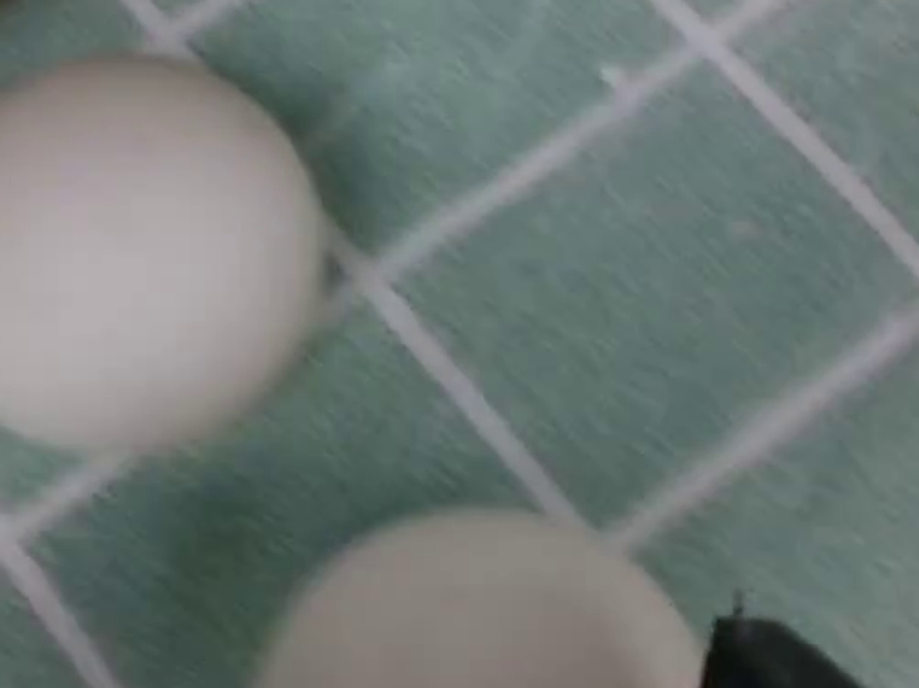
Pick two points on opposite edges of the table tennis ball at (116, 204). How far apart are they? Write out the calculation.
Actual span ≈ 3.8 cm
Opposite edges: (116, 57), (116, 451)
Span in pixels = 451 - 57 = 394 px
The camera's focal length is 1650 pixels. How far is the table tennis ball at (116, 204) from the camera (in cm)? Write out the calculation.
Depth = focal length * actual span / span in pixels = 1650 * 3.8 / 394 = 15.9 cm
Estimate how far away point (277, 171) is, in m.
0.155
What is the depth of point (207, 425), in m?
0.160
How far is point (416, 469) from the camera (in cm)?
17.7
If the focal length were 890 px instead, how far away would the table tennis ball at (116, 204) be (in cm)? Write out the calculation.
Depth = focal length * actual span / span in pixels = 890 * 3.8 / 394 = 8.6 cm
